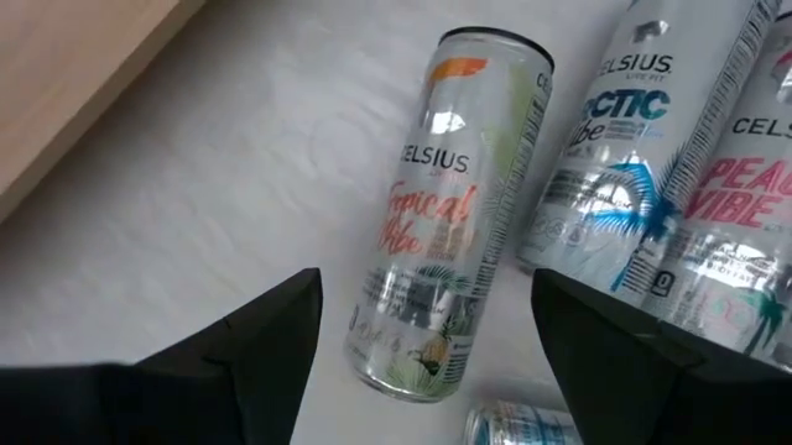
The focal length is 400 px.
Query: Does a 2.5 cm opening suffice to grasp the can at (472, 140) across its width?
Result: No
